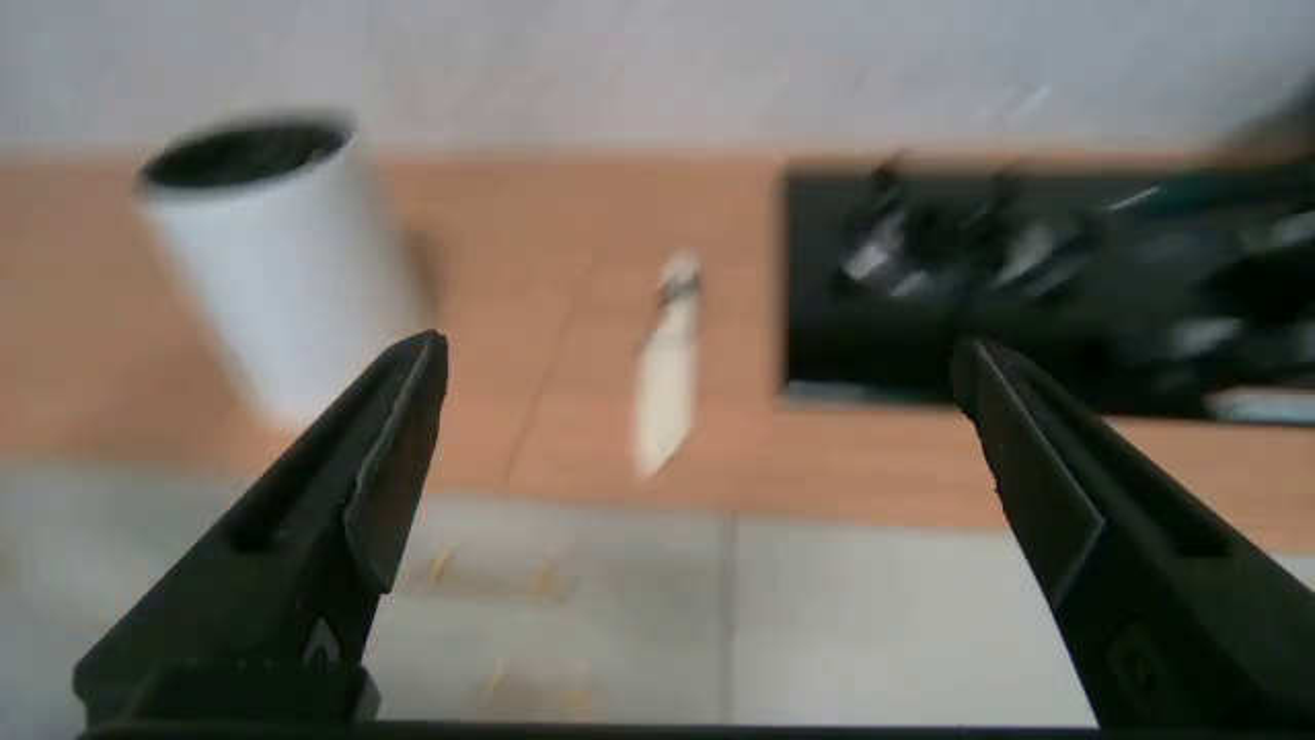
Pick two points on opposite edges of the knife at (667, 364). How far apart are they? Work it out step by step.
Real size: about 4.7 cm
Edge pixels: (638, 362), (699, 368)
Apparent size = sqrt((699 - 638)^2 + (368 - 362)^2) = 61 px
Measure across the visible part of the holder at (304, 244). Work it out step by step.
Real size: about 14.3 cm
Edge pixels: (202, 303), (382, 201)
Apparent size = sqrt((382 - 202)^2 + (303 - 201)^2) = 207 px
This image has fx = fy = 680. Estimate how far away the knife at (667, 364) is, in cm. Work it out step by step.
Distance from the camera = focal length * real size / apparent size = 680 * 4.7 / 61 = 52.4 cm
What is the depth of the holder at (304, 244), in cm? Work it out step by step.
Distance from the camera = focal length * real size / apparent size = 680 * 14.3 / 207 = 47.0 cm
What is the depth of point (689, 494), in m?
0.439
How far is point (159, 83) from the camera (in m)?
0.930
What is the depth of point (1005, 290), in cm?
54.8
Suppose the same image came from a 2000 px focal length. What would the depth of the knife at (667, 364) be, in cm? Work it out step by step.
Distance from the camera = focal length * real size / apparent size = 2000 * 4.7 / 61 = 154.1 cm
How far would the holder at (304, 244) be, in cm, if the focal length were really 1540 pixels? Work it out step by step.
Distance from the camera = focal length * real size / apparent size = 1540 * 14.3 / 207 = 106.4 cm
